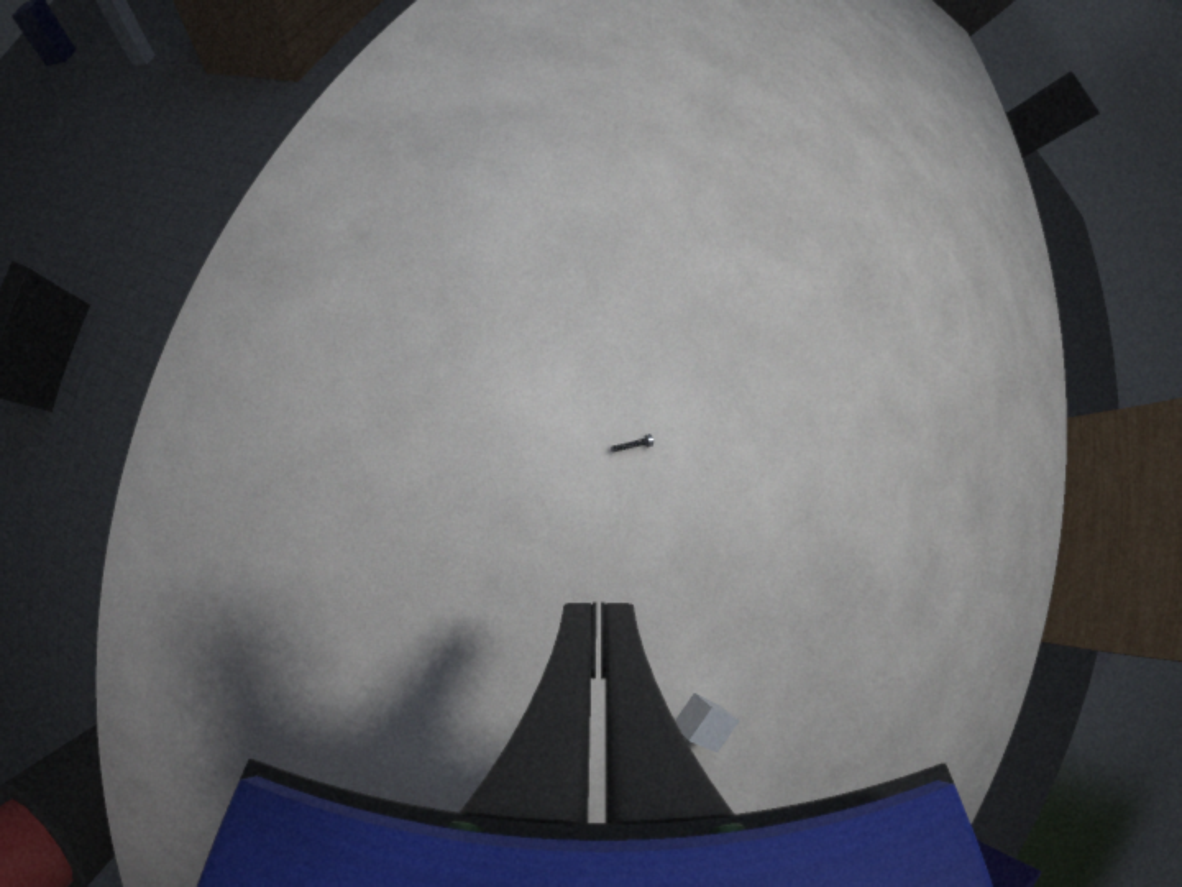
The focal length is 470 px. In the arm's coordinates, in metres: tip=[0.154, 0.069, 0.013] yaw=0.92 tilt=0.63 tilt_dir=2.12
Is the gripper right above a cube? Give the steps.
Cube: pixel (706, 723)
Spot straight below the gripper: (544, 558)
Error right in the image ~ 0.068 m
Error up in the image ~ -0.076 m
Image right, in the arm's axes = (cos(yaw), sin(yaw)) = (cos(0.92), sin(0.92)) = (0.606, 0.796)
Image up, in the arm's axes = (-sin(yaw), cos(yaw)) = (-0.796, 0.606)
Move = error right * image right + error up * image up = 0.068 * (0.606, 0.796) + (-0.076) * (-0.796, 0.606) = (0.102, 0.008) m
New position = tip + move = (0.154, 0.069) + (0.102, 0.008) = (0.256, 0.077) m
Length of the move = sqrt(0.102**2 + 0.008**2) = 0.102 m
Lined up (within 0.02 m)? 0.102 >= 0.02, so no
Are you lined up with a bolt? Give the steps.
Bolt: pixel (634, 444)
Spot straight below the gripper: (544, 558)
Error right in the image ~ 0.038 m
Error up in the image ~ 0.048 m
Image right, in the arm's axes = (cos(yaw), sin(yaw)) = (cos(0.92), sin(0.92)) = (0.606, 0.796)
Image up, in the arm's axes = (-sin(yaw), cos(yaw)) = (-0.796, 0.606)
Move = error right * image right + error up * image up = 0.038 * (0.606, 0.796) + 0.048 * (-0.796, 0.606) = (-0.015, 0.059) m
New position = tip + move = (0.154, 0.069) + (-0.015, 0.059) = (0.139, 0.128) m
Length of the move = sqrt((-0.015)**2 + 0.059**2) = 0.061 m
Lined up (within 0.02 m)? 0.061 >= 0.02, so no
